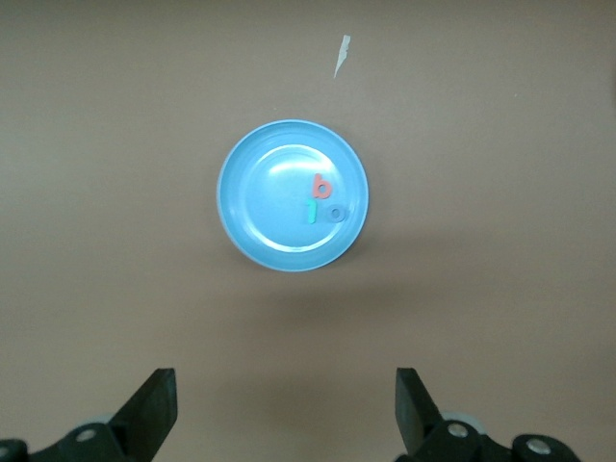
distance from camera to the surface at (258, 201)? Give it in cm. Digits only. 51.0
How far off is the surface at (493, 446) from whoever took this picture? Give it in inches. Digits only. 4.1
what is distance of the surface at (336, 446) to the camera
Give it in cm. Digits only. 56.1
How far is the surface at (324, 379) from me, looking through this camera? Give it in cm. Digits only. 54.7
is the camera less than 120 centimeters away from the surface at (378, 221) yes
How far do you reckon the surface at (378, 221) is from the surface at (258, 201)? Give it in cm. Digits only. 16.6
